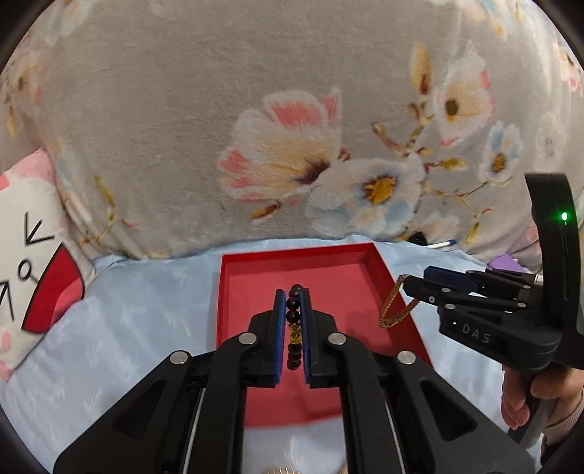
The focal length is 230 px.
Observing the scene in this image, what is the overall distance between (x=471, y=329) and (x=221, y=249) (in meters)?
0.400

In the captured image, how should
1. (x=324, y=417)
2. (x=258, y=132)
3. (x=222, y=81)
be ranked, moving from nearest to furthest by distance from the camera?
(x=324, y=417) → (x=222, y=81) → (x=258, y=132)

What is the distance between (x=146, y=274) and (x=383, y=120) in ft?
1.524

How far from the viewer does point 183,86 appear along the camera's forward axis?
0.688ft

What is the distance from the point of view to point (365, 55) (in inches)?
8.05

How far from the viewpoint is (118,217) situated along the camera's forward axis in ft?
1.055

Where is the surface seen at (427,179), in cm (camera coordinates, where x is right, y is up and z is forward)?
(24.8, 10.6, 35.0)

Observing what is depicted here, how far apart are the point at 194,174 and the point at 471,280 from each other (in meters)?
0.360

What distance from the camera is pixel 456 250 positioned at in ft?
1.446

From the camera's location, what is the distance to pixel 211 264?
0.382 metres

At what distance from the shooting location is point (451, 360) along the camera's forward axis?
0.793 ft

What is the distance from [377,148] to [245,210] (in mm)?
233

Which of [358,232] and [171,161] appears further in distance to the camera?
[358,232]

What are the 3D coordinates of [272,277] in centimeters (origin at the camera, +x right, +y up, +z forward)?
(-3.2, -6.5, 35.2)

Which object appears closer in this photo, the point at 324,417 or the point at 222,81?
the point at 324,417

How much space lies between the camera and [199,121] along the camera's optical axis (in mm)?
248

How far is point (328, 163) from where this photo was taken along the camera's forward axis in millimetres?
319

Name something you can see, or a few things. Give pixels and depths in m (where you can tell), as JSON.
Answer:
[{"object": "bead bracelet", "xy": [294, 328]}, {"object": "red tray", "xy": [256, 277], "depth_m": 0.351}]
